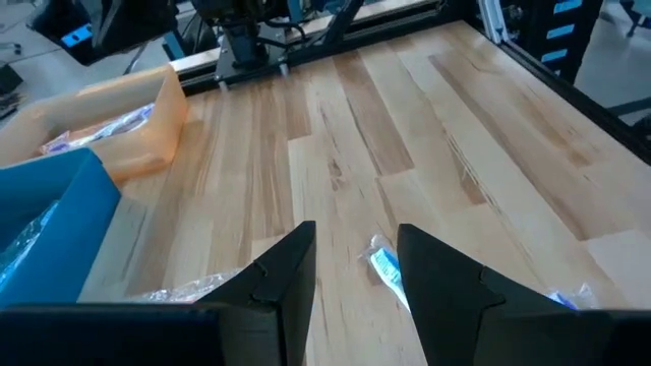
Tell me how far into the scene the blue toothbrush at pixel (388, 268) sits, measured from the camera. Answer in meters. 0.25 meters
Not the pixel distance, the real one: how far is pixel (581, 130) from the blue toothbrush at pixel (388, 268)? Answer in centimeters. 25 centimeters
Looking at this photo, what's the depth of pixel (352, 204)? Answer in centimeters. 32 centimeters
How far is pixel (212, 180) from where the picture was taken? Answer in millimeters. 398 millimeters
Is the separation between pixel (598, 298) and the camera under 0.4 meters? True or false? true
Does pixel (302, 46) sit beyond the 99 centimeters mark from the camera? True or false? false
